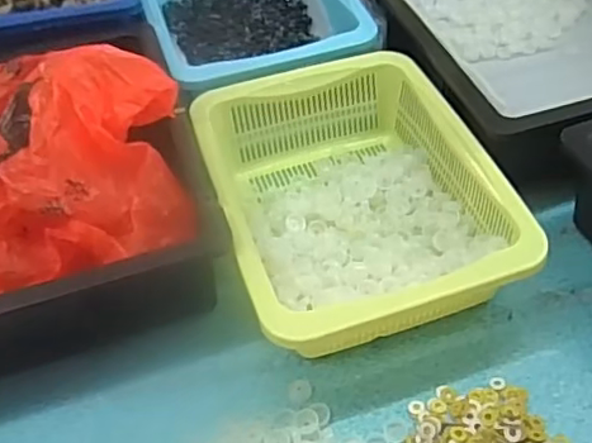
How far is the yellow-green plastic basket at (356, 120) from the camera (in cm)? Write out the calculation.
Endpoints: (254, 314), (537, 221)
Real size ≈ 24.3 cm
Size in pixels = √((537 − 254)² + (314 − 221)²) = 298 px
Focal length ≈ 720 px
Depth = focal length × real size / size in pixels = 720 × 24.3 / 298 = 58.7 cm
